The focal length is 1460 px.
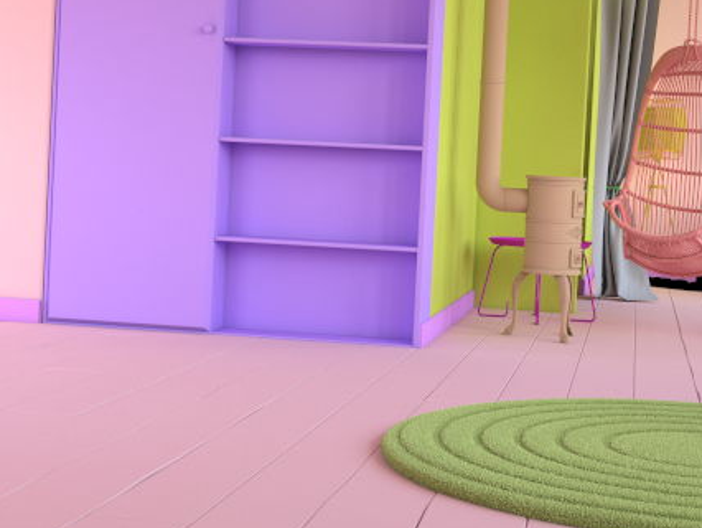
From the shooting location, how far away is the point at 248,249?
23.5 ft

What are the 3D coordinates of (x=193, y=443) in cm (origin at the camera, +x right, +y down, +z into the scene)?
(-46, 52, 434)

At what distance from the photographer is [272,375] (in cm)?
576

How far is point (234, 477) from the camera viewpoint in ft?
12.8

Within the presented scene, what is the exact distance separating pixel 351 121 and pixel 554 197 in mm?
1108

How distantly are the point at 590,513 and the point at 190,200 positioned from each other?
3.80 m

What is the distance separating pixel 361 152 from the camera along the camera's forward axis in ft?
23.1

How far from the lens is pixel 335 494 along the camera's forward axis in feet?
12.3

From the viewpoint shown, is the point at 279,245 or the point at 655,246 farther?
the point at 655,246

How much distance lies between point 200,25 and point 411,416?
8.82 feet

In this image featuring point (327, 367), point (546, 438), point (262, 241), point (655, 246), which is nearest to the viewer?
point (546, 438)

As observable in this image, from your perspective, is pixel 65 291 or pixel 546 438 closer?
pixel 546 438

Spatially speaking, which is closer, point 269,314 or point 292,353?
point 292,353

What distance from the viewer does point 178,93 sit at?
6926mm

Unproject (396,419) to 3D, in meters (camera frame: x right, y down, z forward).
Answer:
(0.15, 0.52, 4.88)

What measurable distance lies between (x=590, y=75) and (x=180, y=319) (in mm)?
4239

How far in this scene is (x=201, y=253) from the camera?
6948 mm

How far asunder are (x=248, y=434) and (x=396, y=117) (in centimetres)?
281

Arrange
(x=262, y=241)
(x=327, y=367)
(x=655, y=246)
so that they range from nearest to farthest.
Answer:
(x=327, y=367) < (x=262, y=241) < (x=655, y=246)

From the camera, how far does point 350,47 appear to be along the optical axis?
684 cm

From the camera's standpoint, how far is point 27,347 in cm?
625

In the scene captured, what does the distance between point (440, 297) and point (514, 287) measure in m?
0.39

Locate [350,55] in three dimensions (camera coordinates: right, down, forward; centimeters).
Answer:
(0, -101, 701)
